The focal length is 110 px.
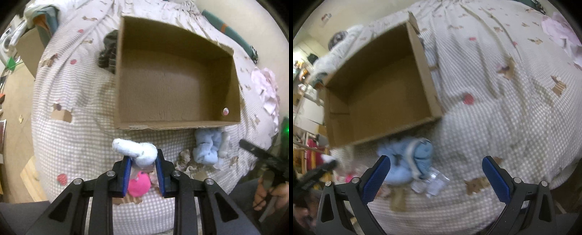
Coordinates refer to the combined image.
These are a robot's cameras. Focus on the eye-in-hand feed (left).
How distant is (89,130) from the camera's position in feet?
0.61

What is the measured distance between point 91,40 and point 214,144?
486 mm

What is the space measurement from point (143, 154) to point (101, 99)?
0.570 feet

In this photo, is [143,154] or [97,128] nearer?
[143,154]

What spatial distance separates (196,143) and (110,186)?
19.7cm

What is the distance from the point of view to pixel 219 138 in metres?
0.21

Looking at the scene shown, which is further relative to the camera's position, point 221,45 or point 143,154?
point 221,45

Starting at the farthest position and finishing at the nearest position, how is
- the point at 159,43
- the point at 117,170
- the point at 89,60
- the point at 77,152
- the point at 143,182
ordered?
the point at 89,60
the point at 159,43
the point at 77,152
the point at 143,182
the point at 117,170

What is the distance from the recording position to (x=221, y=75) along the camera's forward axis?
0.775ft

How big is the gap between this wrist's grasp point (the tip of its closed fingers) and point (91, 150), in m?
0.11

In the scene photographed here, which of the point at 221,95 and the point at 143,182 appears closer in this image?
the point at 143,182

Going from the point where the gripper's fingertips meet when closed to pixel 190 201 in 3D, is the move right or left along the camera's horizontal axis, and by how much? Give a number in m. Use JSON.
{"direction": "right", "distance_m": 0.026}

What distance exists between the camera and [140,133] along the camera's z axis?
8.10 inches

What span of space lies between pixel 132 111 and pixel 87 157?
0.419 feet

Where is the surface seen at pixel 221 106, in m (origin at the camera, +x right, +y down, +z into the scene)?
(0.222, -0.046, 0.255)

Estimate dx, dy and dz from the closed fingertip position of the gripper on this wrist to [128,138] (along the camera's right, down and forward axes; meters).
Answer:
(-0.026, -0.006, 0.069)

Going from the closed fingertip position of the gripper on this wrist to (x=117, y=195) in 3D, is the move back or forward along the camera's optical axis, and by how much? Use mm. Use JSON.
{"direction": "back", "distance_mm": 69}

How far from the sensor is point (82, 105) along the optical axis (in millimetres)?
213

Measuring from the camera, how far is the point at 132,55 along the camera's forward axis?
224 millimetres

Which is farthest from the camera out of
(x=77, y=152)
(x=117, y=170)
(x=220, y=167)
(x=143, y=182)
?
(x=220, y=167)

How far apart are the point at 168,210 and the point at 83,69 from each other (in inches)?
14.94

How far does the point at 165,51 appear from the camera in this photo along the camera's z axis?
234 mm

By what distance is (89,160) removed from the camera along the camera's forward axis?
177 millimetres

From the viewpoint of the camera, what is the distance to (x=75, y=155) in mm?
175

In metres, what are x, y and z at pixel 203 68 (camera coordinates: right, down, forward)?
(0.184, -0.165, 0.273)

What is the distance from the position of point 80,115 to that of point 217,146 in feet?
1.00

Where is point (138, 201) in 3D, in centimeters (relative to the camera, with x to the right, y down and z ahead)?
(-0.8, 13.9, 16.3)
